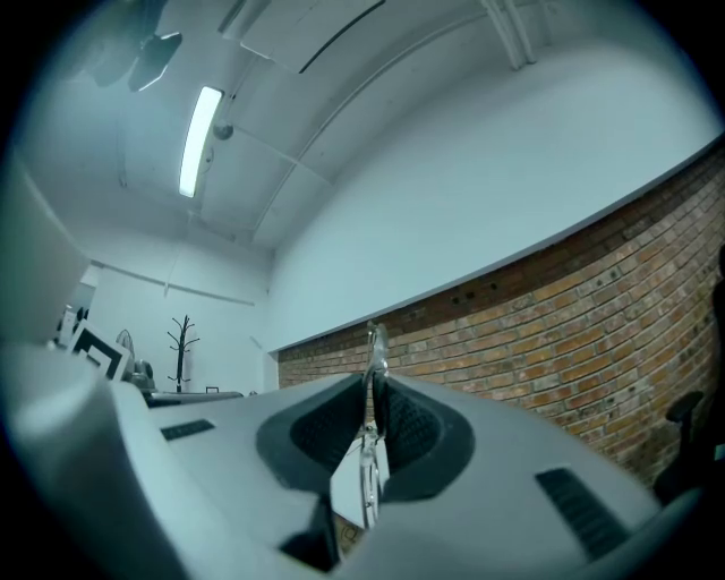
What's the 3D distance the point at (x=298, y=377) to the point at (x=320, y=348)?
542 mm
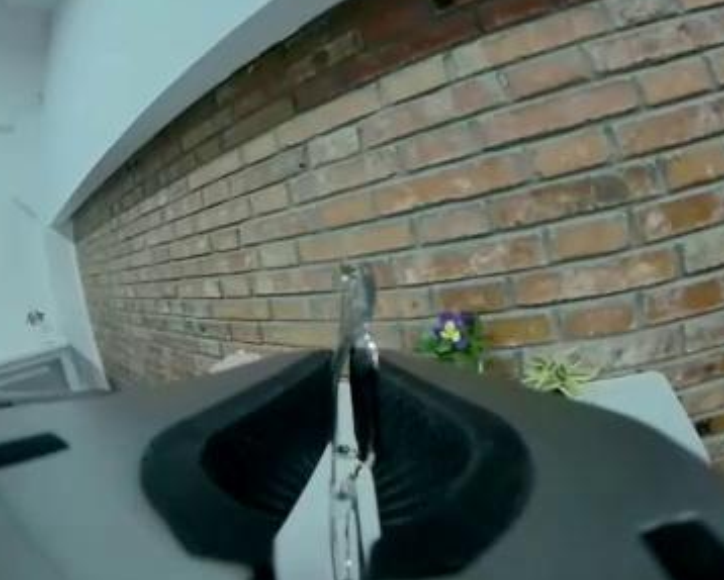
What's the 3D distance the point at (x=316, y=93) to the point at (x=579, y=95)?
440 mm
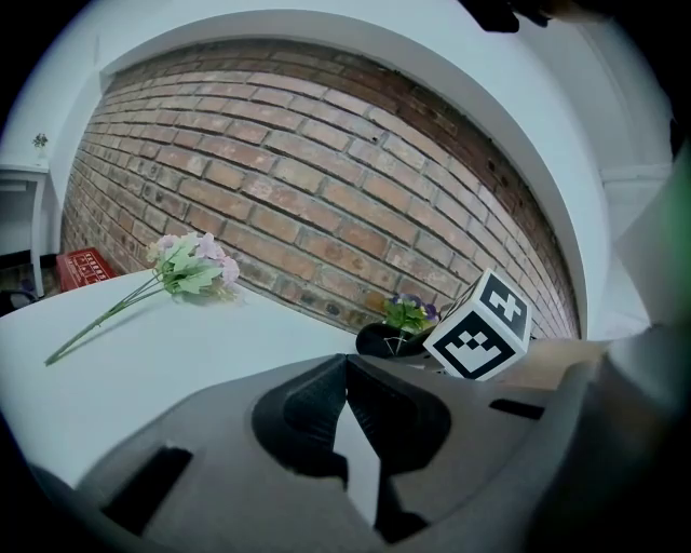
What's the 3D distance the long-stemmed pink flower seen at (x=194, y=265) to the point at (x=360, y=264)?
310 mm
